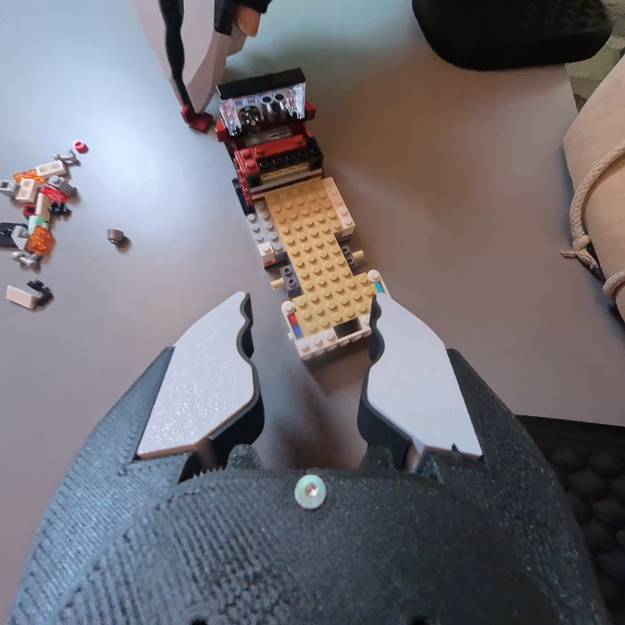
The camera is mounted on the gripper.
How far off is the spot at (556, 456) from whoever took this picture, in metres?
About 0.142 m from the camera.

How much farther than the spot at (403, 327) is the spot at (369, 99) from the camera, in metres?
It's 0.125 m deeper.

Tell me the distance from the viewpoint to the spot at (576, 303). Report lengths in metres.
Approximately 0.187 m.

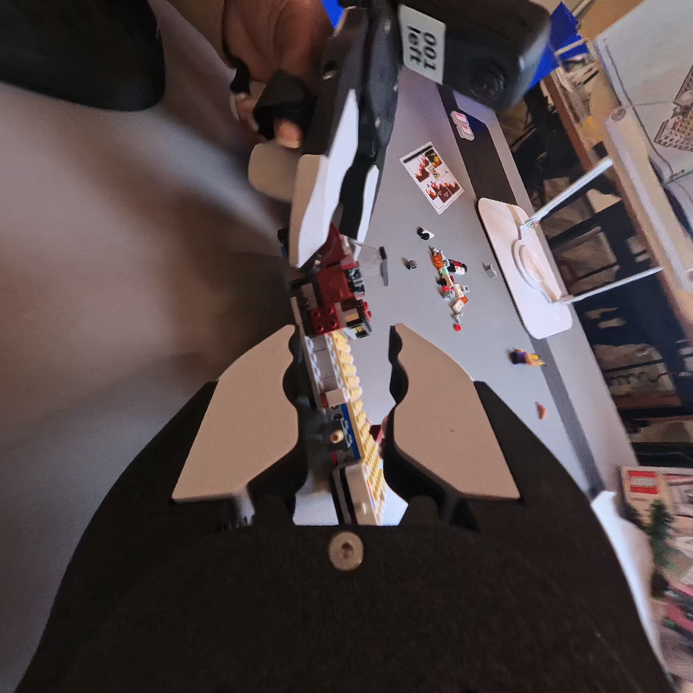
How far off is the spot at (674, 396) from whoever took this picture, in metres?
About 1.515 m from the camera.

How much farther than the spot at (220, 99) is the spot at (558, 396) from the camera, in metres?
It's 0.159 m deeper.

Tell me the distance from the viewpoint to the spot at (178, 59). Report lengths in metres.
Approximately 0.228 m.

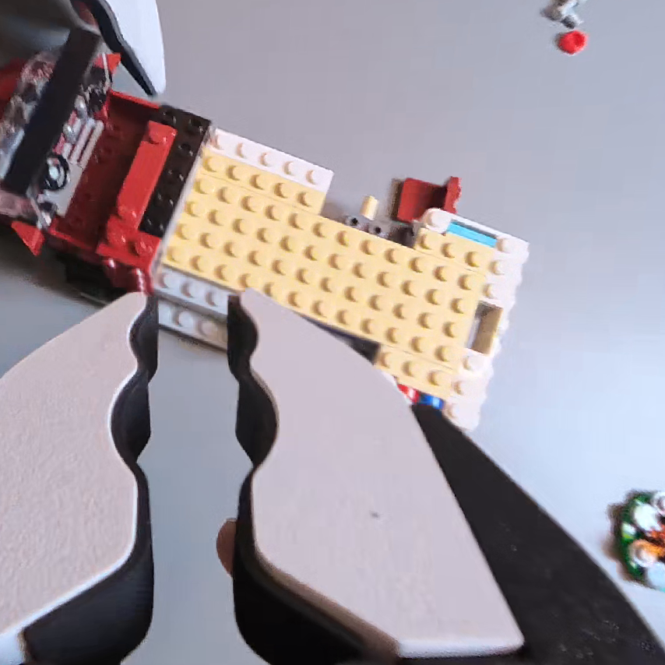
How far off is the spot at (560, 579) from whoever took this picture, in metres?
About 0.077 m from the camera.

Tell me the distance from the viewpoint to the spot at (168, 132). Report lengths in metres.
Approximately 0.172 m.

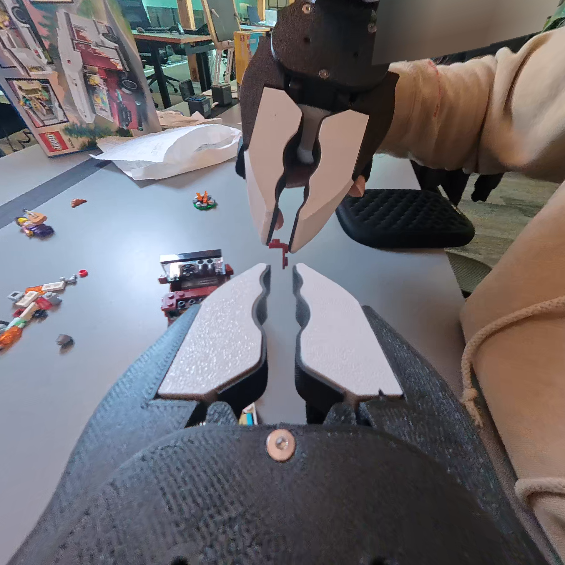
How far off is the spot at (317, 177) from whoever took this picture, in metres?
About 0.139 m from the camera.

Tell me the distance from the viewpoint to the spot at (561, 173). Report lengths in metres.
Approximately 0.239 m.

